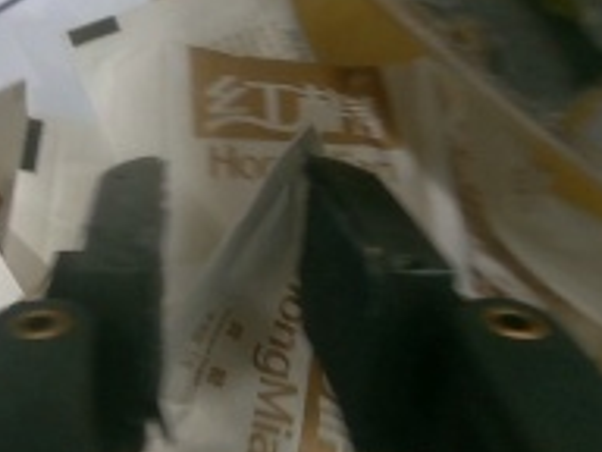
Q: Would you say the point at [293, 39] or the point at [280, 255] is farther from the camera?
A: point at [293, 39]
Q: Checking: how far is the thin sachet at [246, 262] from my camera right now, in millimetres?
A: 98
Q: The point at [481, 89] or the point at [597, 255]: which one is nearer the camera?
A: point at [481, 89]
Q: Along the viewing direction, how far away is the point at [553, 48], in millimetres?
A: 82
